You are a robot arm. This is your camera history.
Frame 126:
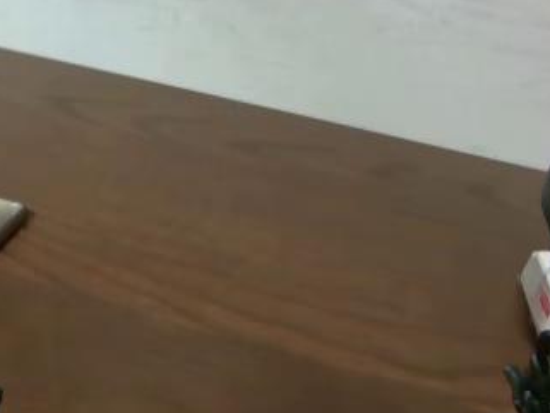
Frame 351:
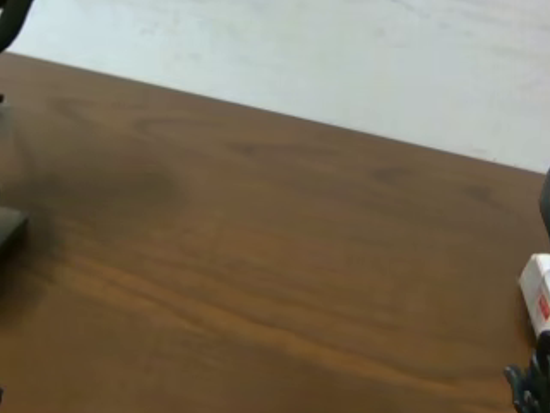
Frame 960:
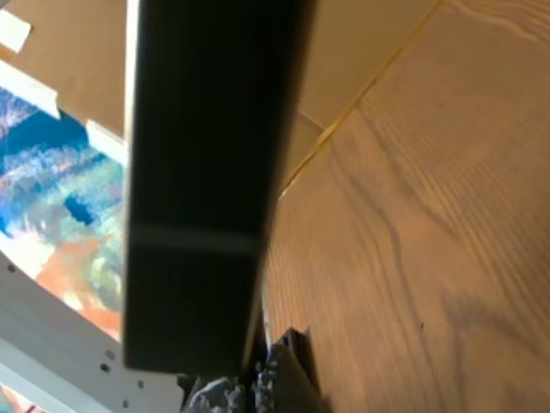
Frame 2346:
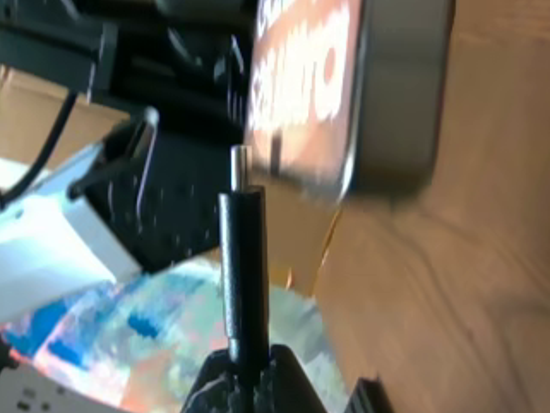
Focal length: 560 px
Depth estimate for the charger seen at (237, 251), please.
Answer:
9.7 centimetres
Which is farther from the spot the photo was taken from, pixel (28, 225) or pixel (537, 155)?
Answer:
pixel (537, 155)
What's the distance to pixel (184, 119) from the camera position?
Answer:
23.7 centimetres
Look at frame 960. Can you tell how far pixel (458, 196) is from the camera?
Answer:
53.4 centimetres
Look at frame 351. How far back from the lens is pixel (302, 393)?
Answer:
29.6 centimetres
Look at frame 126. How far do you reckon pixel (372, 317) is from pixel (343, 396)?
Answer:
6.7 centimetres
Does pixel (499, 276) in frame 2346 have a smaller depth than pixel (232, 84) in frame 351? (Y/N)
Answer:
Y
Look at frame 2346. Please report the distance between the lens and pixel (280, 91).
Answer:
9.0 centimetres
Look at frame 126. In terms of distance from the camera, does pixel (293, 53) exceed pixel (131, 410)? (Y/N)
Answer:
Y
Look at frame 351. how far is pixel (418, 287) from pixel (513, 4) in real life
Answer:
30.0 centimetres
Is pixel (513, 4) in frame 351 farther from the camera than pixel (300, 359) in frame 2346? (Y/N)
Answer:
N
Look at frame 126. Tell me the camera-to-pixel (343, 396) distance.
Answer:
29.8 centimetres
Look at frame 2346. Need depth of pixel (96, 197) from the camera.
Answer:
25.2 centimetres
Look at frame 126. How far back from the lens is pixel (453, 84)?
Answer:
56.5 centimetres
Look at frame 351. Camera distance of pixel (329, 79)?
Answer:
58.3 centimetres
